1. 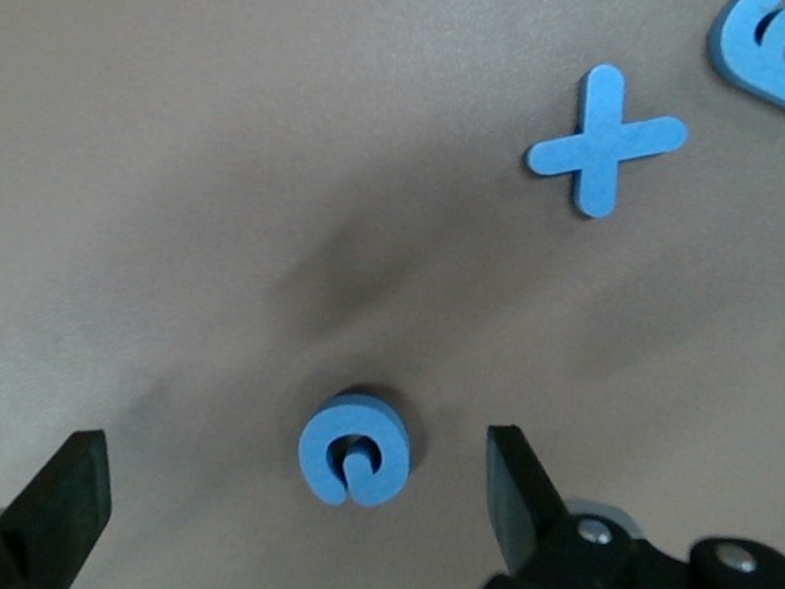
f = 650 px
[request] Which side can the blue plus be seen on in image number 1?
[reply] right
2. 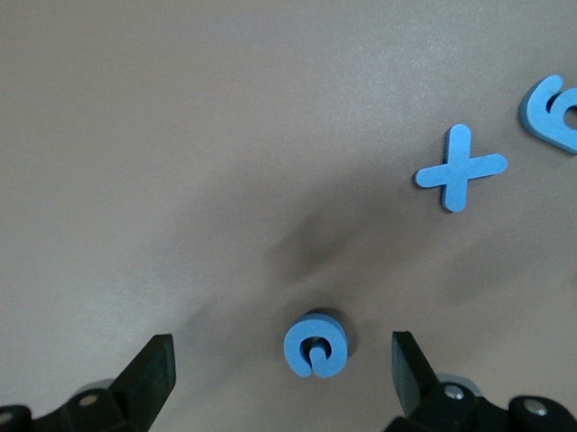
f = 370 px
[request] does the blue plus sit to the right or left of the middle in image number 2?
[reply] right
